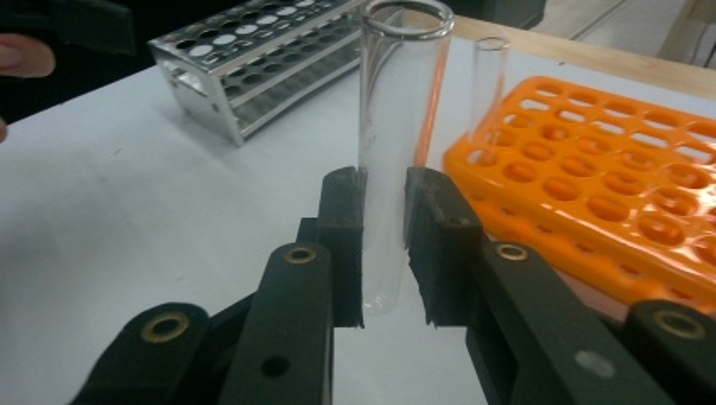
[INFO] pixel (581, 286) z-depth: 20.4 cm.
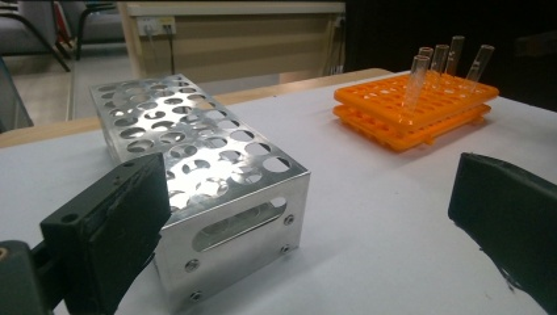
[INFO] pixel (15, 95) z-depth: 149.1 cm.
